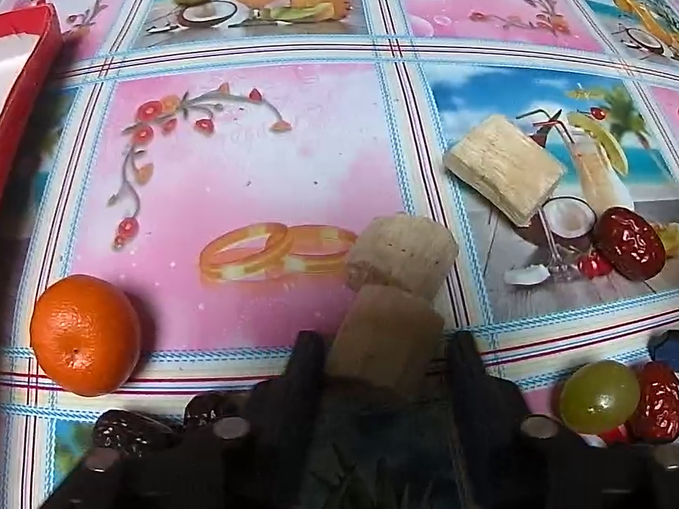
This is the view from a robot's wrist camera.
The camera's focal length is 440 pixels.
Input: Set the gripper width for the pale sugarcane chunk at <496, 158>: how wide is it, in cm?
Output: 3.5cm.
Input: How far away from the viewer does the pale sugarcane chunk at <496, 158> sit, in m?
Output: 0.145m.
